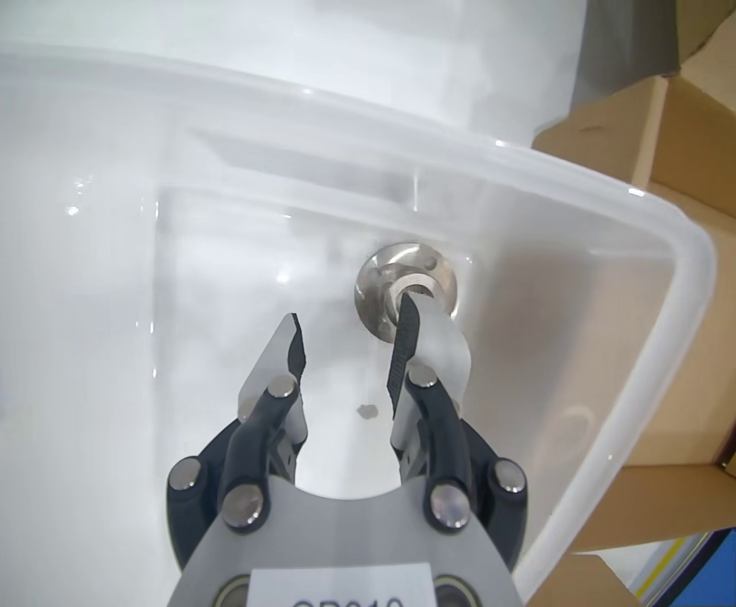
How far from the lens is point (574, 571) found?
0.22 m

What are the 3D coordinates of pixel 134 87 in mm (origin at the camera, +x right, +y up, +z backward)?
(-113, 110, -128)

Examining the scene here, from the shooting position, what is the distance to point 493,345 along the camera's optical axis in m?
0.17

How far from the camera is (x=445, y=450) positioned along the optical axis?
64mm

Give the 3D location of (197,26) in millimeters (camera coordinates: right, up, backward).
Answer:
(-79, 138, -123)

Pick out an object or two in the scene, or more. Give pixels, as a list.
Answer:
- clear plastic bin (574, 173)
- round metal flange (402, 286)

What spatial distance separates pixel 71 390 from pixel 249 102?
20.8cm

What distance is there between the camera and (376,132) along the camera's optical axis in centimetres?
14.1

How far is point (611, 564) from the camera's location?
25.6 cm

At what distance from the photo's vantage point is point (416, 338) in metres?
0.10

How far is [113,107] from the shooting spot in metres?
0.13

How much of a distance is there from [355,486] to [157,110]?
0.27m

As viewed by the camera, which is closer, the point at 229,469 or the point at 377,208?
the point at 229,469

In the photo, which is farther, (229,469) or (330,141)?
(330,141)

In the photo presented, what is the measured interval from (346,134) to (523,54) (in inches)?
4.17

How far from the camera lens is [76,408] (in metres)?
0.17
